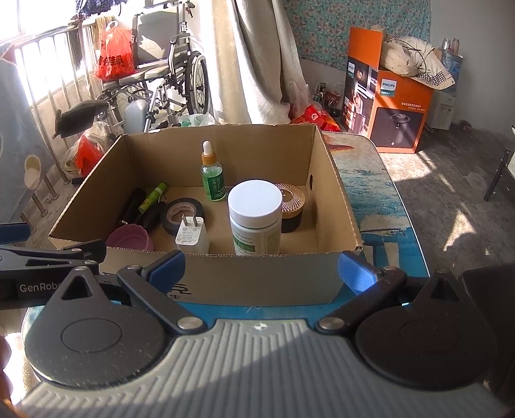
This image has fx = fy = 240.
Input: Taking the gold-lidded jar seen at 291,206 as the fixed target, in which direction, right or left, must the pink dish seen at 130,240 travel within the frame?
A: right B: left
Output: A
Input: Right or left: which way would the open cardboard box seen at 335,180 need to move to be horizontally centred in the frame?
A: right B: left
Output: B
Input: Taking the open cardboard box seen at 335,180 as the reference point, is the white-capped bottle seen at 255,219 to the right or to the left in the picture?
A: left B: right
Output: A
